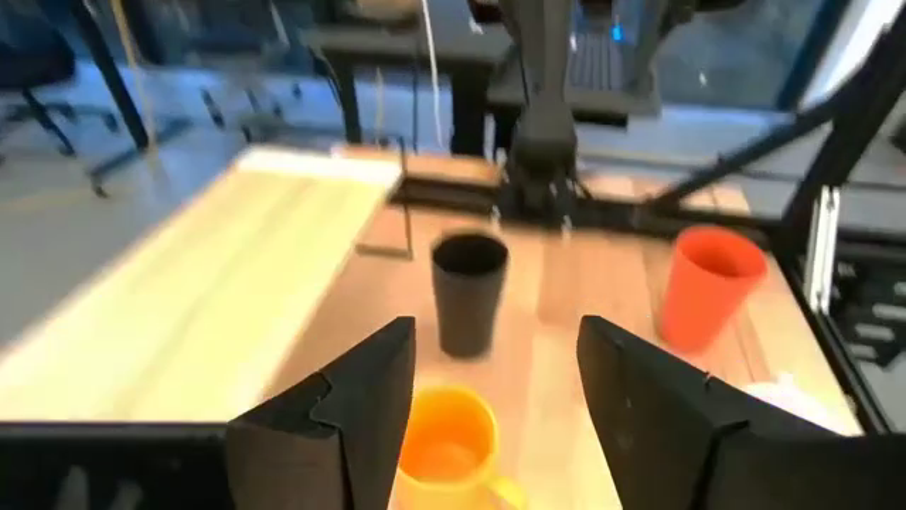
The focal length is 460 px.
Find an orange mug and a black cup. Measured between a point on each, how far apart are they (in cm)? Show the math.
Orange mug: at (446, 439), depth ≈ 42.0 cm
Black cup: at (470, 289), depth ≈ 43.4 cm
Offset across the image ≈ 13.9 cm
Depth offset = 43.4 - 42.0 = 1.4 cm
Straight-line distance = √(offset across the image² + depth offset²) = √(13.9² + 1.4²) = 14.0 cm
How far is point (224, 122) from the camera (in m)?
3.217
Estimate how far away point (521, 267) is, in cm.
64.5
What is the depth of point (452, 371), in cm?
50.6
